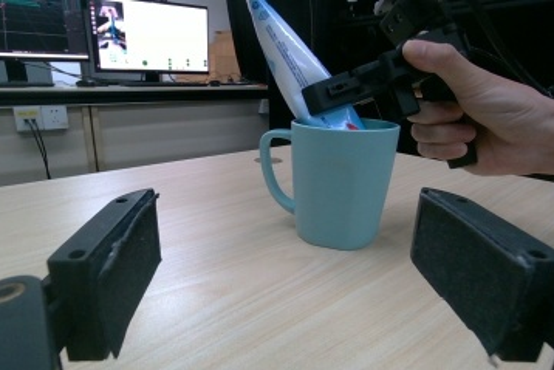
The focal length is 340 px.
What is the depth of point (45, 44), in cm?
148.6
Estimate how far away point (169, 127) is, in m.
1.583
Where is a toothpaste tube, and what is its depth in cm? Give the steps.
Location: (296, 67)
Edge pixels: (277, 82), (314, 57)
Apparent span = sqrt((314 - 277)**2 + (82 - 57)**2) = 45 px
Physical span ~ 3.8 cm
Depth = focal length * physical span / apparent span = 340 * 3.8 / 45 = 28.7 cm
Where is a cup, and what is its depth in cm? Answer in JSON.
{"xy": [342, 158], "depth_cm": 25.0}
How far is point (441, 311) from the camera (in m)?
0.206
